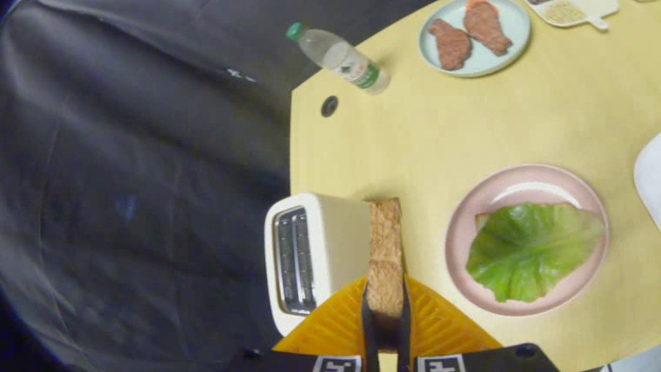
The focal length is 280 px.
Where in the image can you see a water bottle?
(338, 56)

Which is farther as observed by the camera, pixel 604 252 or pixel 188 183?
pixel 188 183

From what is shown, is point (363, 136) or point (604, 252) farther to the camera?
point (363, 136)

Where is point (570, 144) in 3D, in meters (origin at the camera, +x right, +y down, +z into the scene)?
(0.303, -0.057, 0.265)

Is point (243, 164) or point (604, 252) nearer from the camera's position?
point (604, 252)

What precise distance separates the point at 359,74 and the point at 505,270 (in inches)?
16.91

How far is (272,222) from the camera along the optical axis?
15.77 inches

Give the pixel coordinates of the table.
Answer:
(609, 97)

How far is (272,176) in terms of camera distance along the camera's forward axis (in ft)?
2.840

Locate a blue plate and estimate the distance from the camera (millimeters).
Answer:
[513,15], 327 millimeters

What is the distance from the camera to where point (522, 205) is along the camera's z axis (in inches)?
11.01

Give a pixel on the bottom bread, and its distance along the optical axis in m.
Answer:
(482, 220), 0.324 m

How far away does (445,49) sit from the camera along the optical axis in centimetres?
41.5

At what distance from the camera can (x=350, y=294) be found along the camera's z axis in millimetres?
127

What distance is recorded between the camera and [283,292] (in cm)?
35.3

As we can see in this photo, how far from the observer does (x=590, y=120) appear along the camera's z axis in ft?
0.809

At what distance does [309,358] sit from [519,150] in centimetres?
37.5

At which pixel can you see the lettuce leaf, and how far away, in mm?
[532,249], 260 mm

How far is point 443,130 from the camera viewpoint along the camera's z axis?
1.355ft

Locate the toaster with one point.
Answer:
(313, 261)

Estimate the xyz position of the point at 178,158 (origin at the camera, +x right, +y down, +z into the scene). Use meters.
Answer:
(-0.419, -0.076, 0.697)

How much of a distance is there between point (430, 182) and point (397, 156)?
8.5 cm

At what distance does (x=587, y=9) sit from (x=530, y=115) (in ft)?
0.863
